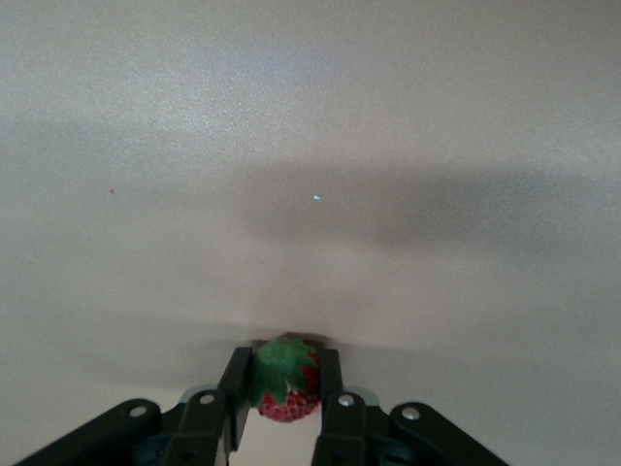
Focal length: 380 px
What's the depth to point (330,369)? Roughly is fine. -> Approximately 0.14 m.
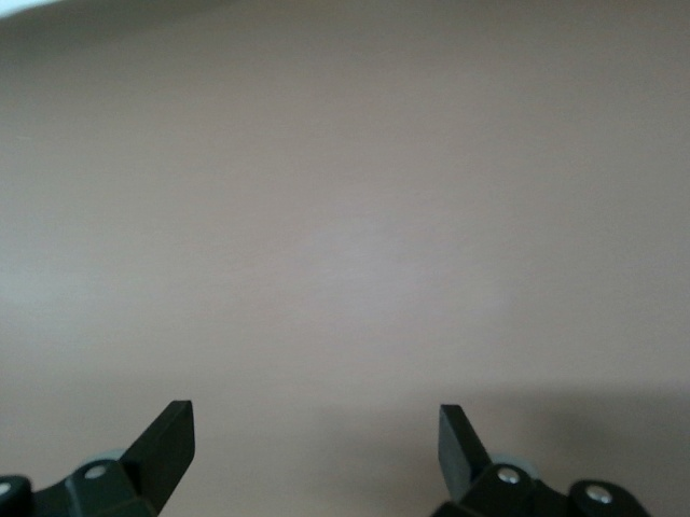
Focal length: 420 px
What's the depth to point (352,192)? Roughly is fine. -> Approximately 0.28 m.
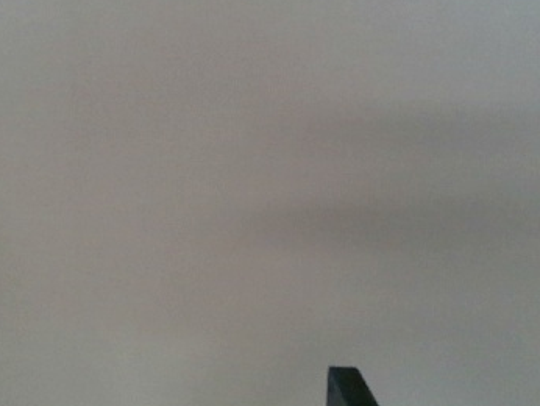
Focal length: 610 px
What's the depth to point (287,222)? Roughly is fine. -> Approximately 0.58 m.
